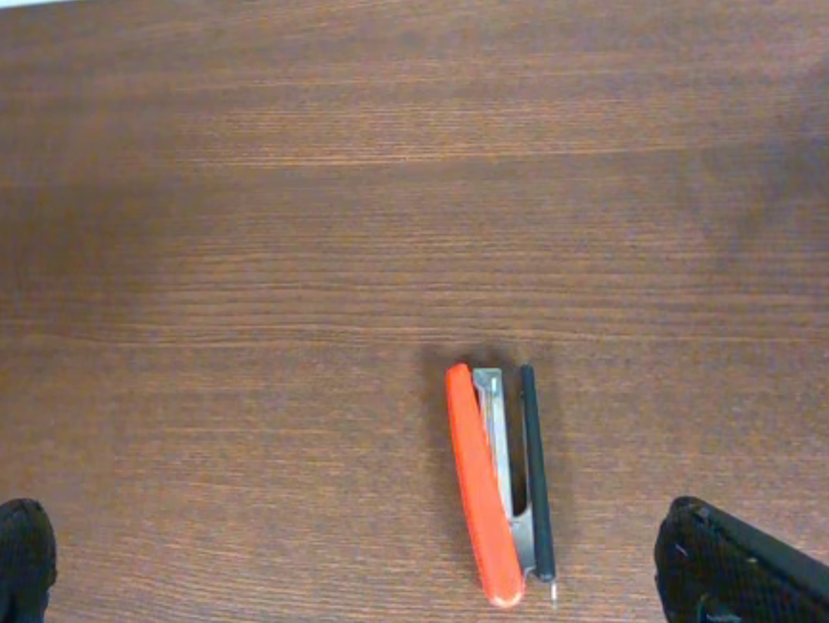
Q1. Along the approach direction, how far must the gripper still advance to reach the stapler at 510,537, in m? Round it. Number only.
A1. 0.12

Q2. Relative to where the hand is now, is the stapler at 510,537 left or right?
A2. right

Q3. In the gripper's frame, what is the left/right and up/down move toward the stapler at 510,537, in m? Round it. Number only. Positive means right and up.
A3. 0.06, -0.13

